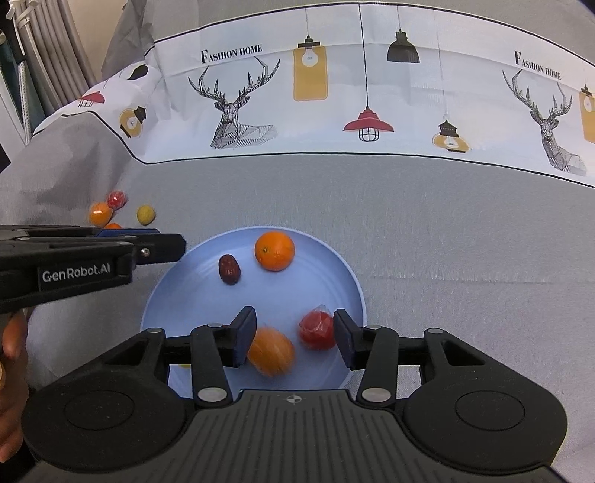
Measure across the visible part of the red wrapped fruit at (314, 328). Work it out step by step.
Actual span ≈ 3.3 cm
Opposite edges: (313, 309), (317, 350)
Span in pixels = √((317 - 313)² + (350 - 309)²) = 41 px
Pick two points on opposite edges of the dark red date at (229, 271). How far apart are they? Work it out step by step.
Actual span ≈ 3.0 cm
Opposite edges: (224, 255), (234, 284)
Span in pixels = √((234 - 224)² + (284 - 255)²) = 31 px
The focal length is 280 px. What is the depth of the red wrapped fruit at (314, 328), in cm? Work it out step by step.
Depth = focal length × actual span / span in pixels = 280 × 3.3 / 41 = 22.5 cm
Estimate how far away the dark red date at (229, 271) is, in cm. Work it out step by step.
Depth = focal length × actual span / span in pixels = 280 × 3.0 / 31 = 27.1 cm
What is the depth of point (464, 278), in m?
0.235
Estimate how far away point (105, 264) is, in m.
0.095
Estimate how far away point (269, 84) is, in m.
0.452
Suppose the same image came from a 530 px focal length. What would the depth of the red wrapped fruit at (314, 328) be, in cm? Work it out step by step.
Depth = focal length × actual span / span in pixels = 530 × 3.3 / 41 = 42.7 cm
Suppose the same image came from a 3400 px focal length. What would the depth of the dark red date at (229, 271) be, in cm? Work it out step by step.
Depth = focal length × actual span / span in pixels = 3400 × 3.0 / 31 = 329.0 cm
